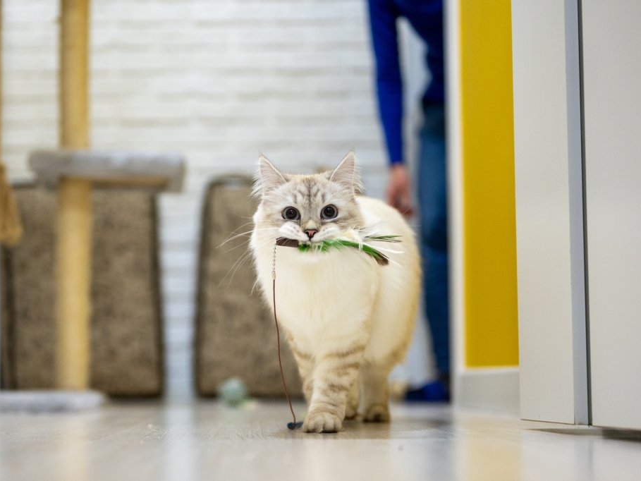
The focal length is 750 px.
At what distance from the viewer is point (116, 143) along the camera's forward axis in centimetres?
336

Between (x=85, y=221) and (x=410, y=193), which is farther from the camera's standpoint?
(x=410, y=193)

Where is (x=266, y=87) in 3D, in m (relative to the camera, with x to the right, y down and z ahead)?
(-0.24, -0.68, 3.35)

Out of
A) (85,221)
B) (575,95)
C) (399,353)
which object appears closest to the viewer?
(575,95)

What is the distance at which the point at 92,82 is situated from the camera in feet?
11.0

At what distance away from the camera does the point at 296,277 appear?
1.43 meters

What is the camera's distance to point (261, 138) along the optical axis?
335 centimetres

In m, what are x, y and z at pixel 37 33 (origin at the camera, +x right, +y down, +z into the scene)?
(-1.26, -0.92, 3.35)

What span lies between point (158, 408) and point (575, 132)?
5.41 ft

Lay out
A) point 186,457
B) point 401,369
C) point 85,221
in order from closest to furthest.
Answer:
1. point 186,457
2. point 85,221
3. point 401,369

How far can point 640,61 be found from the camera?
1139mm

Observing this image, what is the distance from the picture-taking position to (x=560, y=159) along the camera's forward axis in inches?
51.1

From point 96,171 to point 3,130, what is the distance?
46.1 inches

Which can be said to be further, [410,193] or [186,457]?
[410,193]

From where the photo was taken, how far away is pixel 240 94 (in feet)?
11.0

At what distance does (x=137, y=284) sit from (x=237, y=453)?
2220mm

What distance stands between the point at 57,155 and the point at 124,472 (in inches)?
69.8

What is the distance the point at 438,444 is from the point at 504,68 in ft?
3.14

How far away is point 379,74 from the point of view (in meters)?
2.84

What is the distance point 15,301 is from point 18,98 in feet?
3.01

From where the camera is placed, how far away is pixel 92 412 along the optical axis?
2229 mm

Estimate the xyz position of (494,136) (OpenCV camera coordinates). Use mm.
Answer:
(437, -261, 1879)

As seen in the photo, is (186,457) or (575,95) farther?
(575,95)
